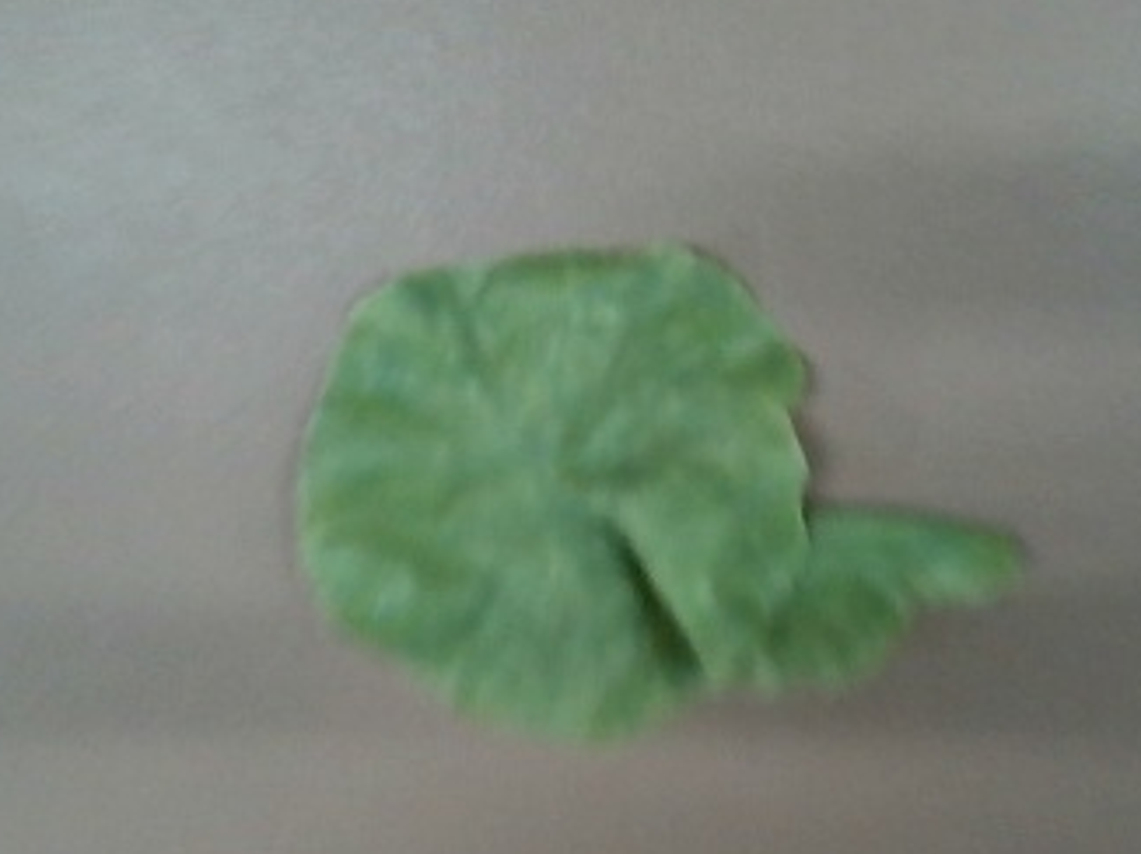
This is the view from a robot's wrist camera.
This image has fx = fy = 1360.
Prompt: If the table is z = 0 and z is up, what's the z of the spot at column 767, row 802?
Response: 0.0cm

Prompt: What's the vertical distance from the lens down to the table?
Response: 28.8cm

